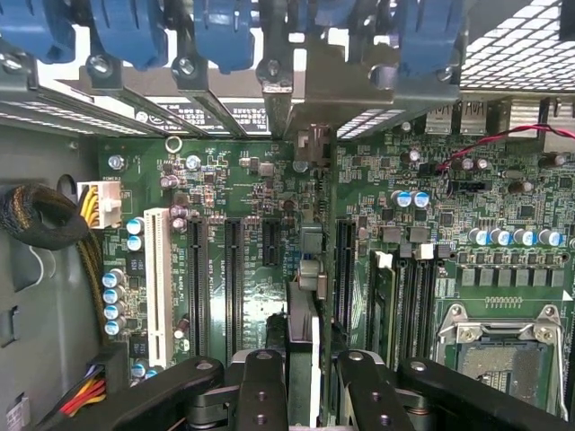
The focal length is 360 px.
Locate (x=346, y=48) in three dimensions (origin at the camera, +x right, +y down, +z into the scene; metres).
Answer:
(0.014, -0.040, 0.082)

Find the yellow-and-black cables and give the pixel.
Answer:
(89, 269)

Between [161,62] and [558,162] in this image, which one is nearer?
[161,62]

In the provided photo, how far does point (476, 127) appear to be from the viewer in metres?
0.18

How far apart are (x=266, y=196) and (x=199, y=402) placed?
0.12 metres

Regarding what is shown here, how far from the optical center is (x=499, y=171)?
19.6 centimetres

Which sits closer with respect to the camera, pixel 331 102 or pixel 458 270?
pixel 331 102

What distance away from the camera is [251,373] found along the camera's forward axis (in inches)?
3.72

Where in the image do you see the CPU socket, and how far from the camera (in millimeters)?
(503,349), 207 millimeters

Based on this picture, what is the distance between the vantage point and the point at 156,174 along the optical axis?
0.19m

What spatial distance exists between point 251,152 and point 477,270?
145mm

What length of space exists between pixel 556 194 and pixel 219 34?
8.33 inches

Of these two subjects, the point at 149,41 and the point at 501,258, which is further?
the point at 501,258

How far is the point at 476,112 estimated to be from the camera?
176 mm

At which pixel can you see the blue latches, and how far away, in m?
(225, 27), 0.070 m

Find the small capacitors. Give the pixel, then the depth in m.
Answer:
[415,197], 0.190 m

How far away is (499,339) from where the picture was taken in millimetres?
206

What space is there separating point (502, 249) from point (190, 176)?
18.2 centimetres

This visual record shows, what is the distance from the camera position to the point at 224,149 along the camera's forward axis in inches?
7.60

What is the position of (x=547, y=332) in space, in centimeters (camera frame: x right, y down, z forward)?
(15.4, 6.7, 20.6)

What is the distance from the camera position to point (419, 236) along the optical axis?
0.20m
